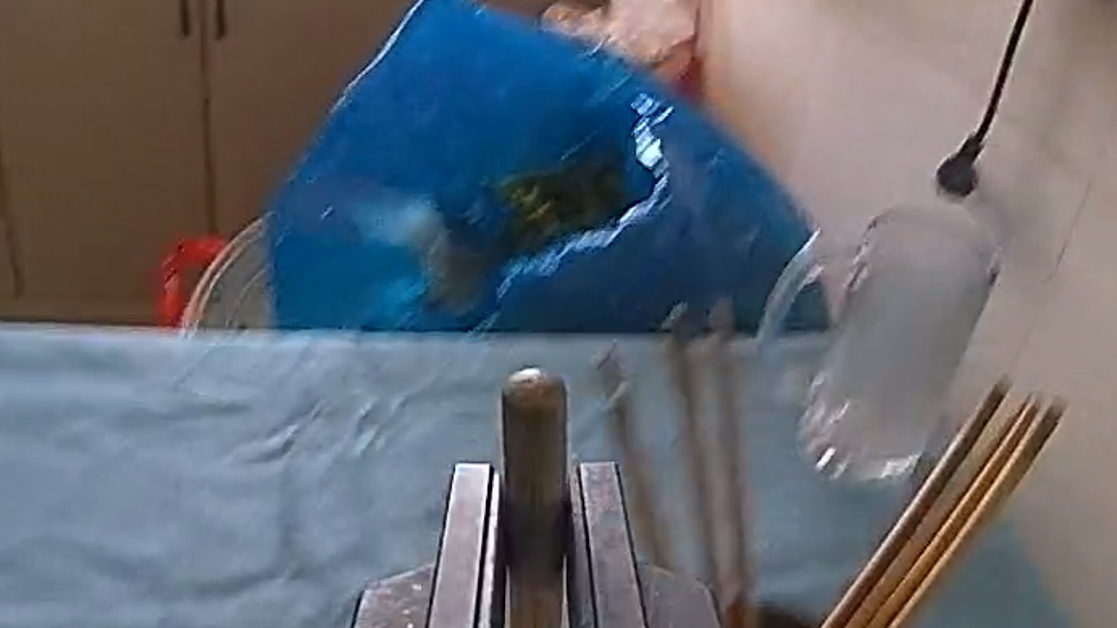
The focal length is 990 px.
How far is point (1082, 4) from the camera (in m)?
0.629
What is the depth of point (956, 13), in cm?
78.8
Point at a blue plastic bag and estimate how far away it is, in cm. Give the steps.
Pixel: (388, 231)
Edge pixels: (303, 157), (757, 163)
Size in the image = √((757 - 303)² + (163 - 157)²) = 454 px
Actual size ≈ 39.8 cm
Depth = focal length · actual size / size in the image = 990 · 39.8 / 454 = 86.8 cm
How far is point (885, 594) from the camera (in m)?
0.342
